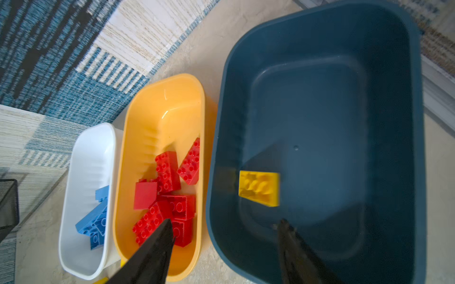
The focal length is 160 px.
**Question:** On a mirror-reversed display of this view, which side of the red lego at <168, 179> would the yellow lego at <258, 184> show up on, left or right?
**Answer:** Left

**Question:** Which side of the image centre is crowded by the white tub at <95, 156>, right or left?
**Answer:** Left

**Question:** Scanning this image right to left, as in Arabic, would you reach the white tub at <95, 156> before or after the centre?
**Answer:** After

